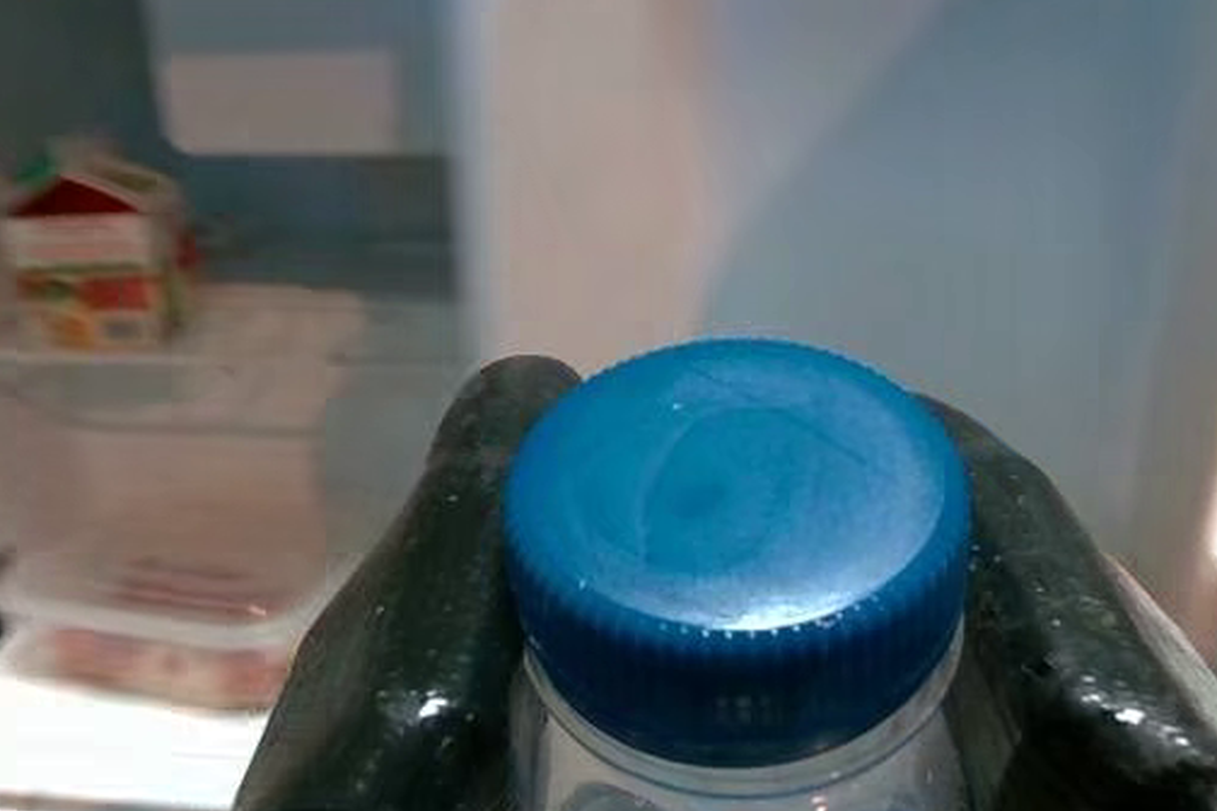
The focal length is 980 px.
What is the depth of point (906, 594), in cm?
5.8
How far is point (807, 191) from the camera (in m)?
0.226
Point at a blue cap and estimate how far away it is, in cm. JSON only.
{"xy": [740, 510], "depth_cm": 6.2}
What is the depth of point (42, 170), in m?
0.480
